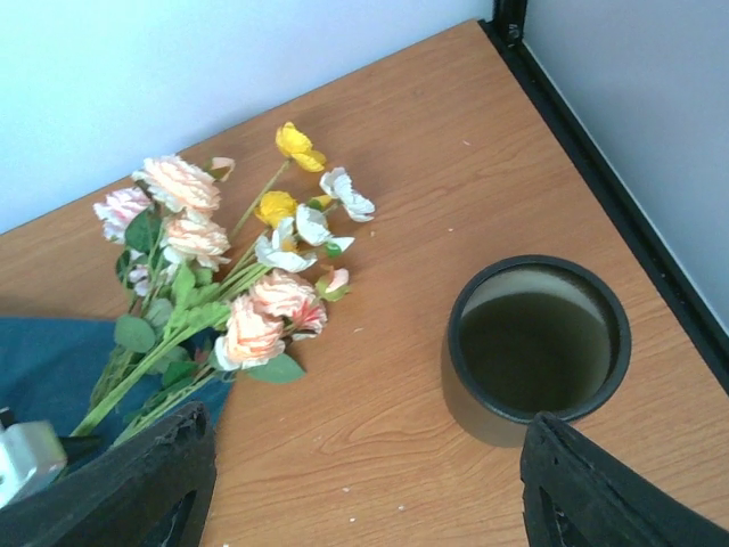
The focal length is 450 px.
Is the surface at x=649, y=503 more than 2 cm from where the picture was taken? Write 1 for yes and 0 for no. 1
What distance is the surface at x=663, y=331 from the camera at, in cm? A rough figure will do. 36 cm
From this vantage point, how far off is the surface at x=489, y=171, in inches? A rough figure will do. 18 in
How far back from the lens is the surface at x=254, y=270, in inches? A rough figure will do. 17 in
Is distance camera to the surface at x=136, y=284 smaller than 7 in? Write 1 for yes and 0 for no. 0
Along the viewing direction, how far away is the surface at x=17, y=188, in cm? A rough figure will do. 52 cm
